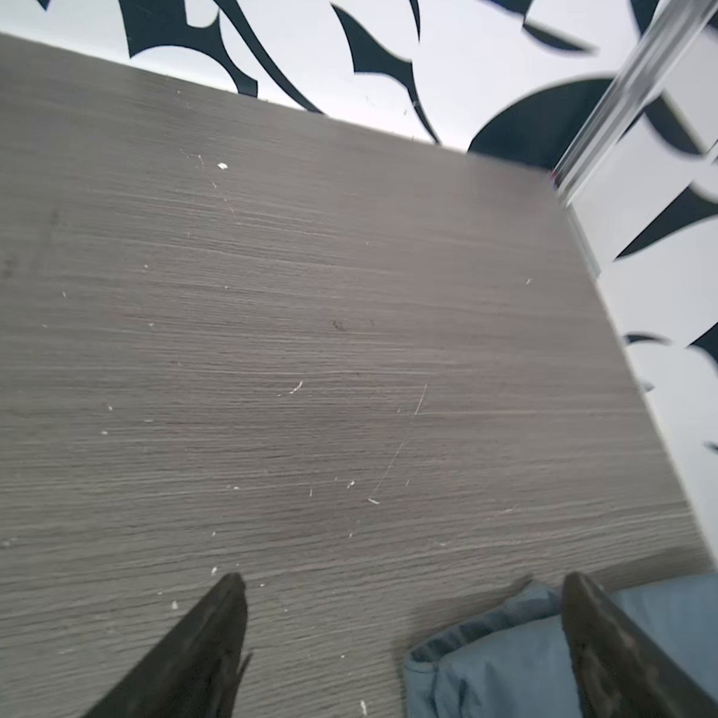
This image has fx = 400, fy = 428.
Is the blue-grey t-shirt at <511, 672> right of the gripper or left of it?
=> Right
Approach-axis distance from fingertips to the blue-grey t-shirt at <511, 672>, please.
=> About 55mm
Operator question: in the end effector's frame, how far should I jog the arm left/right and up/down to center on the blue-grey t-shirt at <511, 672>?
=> Right: 55mm and down: 138mm
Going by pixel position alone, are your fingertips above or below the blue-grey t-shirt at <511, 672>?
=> Above
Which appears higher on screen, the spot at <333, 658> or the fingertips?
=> The fingertips
